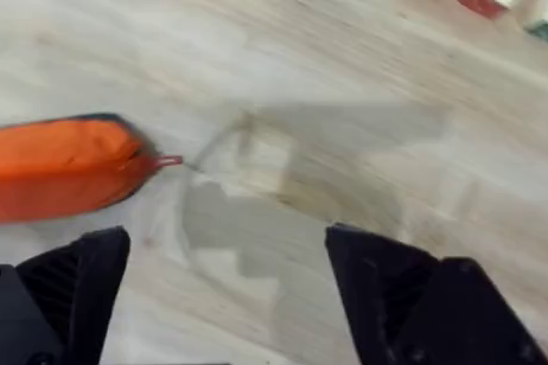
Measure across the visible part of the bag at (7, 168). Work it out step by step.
True size ≈ 7.8 cm
Edge pixels: (2, 128), (15, 220)
Apparent size = sqrt((15 - 2)^2 + (220 - 128)^2) = 93 px
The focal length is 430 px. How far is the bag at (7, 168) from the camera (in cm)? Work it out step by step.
Distance from the camera = focal length * true size / apparent size = 430 * 7.8 / 93 = 36.1 cm
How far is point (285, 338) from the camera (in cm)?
41.9
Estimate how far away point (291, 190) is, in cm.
40.0
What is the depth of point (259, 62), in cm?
38.7
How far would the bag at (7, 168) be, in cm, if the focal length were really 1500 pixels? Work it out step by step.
Distance from the camera = focal length * true size / apparent size = 1500 * 7.8 / 93 = 125.8 cm
